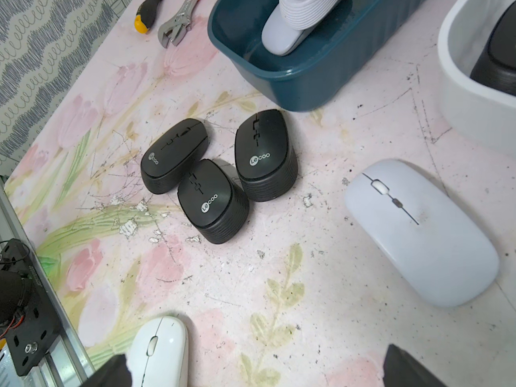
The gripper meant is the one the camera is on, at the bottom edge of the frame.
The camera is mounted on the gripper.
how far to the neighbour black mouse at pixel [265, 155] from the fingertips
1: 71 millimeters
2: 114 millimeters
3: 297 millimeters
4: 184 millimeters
4
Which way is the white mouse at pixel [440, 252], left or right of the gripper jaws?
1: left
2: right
2
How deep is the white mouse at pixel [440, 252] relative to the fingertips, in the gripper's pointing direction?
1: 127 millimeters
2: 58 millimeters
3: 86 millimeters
3
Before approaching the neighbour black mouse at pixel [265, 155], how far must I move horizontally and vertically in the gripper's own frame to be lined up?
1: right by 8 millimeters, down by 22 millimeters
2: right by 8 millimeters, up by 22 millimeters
2
